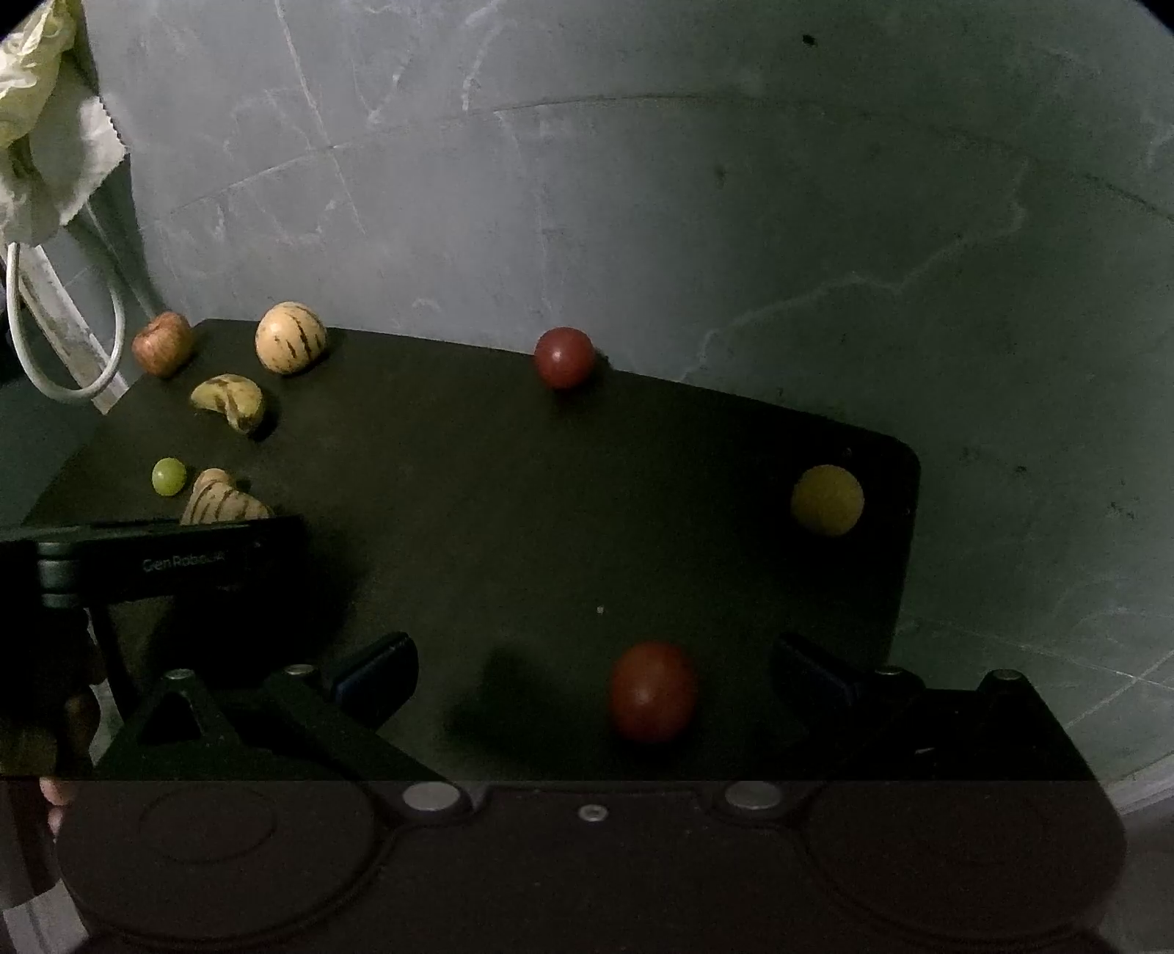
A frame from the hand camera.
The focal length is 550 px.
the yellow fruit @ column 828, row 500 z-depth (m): 0.188
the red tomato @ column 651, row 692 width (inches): 1.0
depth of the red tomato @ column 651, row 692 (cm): 15.3
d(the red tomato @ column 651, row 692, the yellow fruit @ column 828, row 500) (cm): 9.5
